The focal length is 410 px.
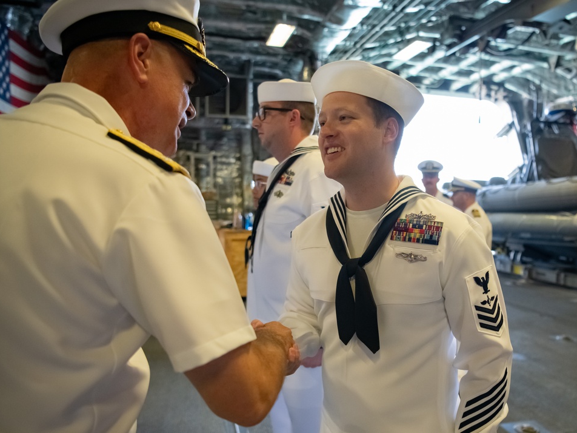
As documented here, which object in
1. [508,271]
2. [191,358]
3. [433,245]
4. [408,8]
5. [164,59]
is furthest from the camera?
[508,271]

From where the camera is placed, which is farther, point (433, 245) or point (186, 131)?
point (186, 131)

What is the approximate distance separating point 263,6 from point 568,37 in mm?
5887

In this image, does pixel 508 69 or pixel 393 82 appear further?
pixel 508 69

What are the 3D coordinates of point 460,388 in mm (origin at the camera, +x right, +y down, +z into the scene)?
(517, 516, 1218)

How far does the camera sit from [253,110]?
9246 millimetres

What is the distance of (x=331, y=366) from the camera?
4.42 ft

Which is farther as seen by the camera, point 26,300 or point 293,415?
point 293,415

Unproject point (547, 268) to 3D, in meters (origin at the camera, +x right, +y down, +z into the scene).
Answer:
(5.06, 1.02, 7.92)

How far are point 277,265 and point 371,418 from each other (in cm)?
111

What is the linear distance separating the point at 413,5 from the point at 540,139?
4600 millimetres

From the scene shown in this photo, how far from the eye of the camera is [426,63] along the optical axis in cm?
806

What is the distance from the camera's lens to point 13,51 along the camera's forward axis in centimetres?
543

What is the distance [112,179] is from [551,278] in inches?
340

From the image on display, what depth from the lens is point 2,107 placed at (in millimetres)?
4926

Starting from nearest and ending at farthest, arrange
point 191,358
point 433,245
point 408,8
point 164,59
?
1. point 191,358
2. point 164,59
3. point 433,245
4. point 408,8

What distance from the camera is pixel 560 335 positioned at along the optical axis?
14.9ft

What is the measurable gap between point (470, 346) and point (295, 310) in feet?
1.96

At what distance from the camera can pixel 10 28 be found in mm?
5313

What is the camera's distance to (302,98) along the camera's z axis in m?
2.58

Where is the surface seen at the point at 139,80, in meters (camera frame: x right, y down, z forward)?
(-0.30, -0.28, 0.83)

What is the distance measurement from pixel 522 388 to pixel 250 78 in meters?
6.89

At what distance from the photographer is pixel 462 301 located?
3.95 ft
